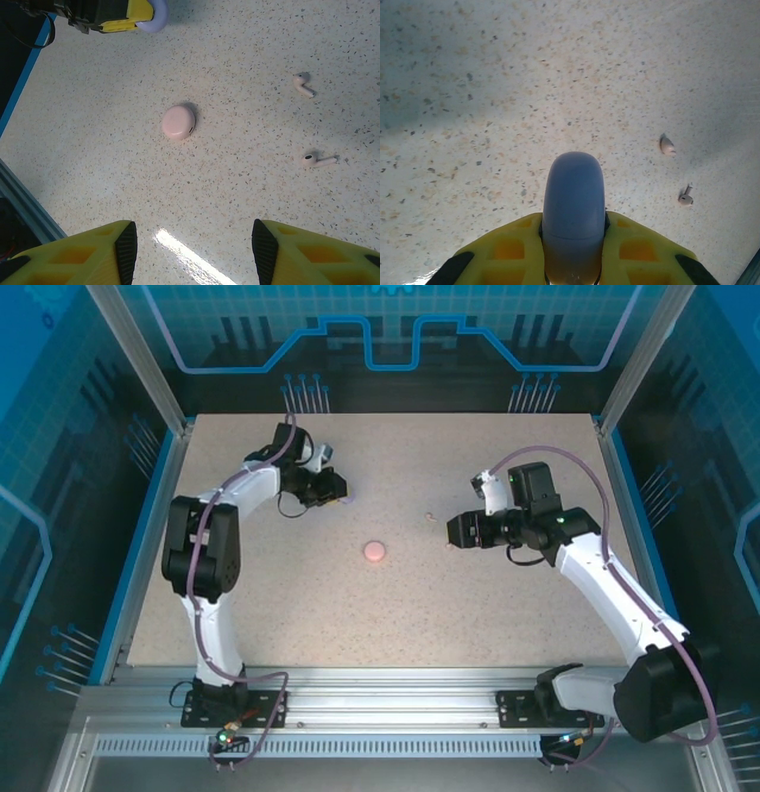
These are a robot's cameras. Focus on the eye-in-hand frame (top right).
The camera is separated from the lavender-grey round case at pixel column 573, row 202 by seven centimetres.
The camera is separated from the spot at column 447, row 214 by fourteen centimetres.
The camera is separated from the lavender case at pixel column 573, row 190 by eight centimetres.
The camera is separated from the spot at column 446, row 190 by thirteen centimetres.
The camera is separated from the spot at column 741, row 186 by forty-six centimetres.
The camera is separated from the spot at column 586, row 239 by seven centimetres.
In this image, the depth of the spot at column 580, row 72 is roughly nineteen centimetres.
The picture puts the spot at column 557, row 10 at a depth of seventeen centimetres.
